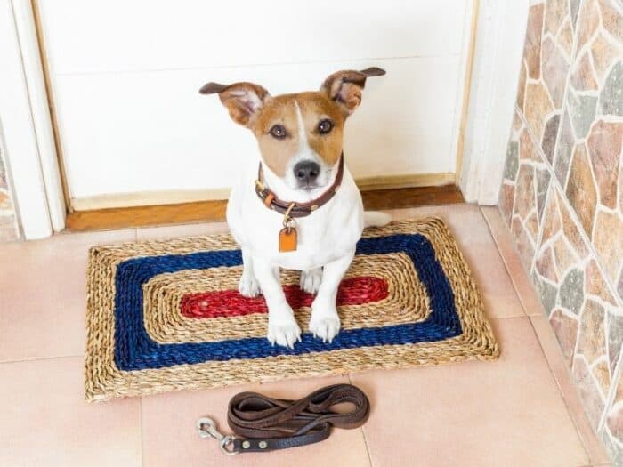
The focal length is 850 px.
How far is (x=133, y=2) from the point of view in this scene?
208 centimetres

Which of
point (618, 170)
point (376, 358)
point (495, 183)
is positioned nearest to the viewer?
point (618, 170)

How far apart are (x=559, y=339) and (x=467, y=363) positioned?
0.23m

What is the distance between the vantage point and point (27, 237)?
231 centimetres

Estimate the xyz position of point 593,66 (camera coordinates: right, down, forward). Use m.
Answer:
(0.57, -0.34, 1.72)

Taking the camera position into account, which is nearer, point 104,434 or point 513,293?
point 104,434

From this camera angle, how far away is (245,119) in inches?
71.1

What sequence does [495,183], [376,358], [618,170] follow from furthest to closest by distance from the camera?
1. [495,183]
2. [376,358]
3. [618,170]

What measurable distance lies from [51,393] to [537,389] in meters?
1.09

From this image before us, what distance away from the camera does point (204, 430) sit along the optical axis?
180 cm

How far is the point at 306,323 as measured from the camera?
206 cm

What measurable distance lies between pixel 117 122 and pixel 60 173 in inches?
8.9

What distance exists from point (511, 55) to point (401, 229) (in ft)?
1.79

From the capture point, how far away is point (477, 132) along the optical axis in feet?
7.60

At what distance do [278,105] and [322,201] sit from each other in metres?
0.23

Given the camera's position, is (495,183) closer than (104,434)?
No

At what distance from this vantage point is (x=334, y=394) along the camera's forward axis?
1.86 meters

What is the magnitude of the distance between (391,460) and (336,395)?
0.19 metres

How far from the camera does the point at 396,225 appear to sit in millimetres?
2363

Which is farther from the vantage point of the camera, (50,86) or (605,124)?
(50,86)

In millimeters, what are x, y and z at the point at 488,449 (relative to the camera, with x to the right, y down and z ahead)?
(371, 454, 1784)

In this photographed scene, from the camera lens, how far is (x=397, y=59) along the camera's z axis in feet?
7.44

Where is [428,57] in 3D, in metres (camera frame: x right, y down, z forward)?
(0.31, -0.47, 2.28)
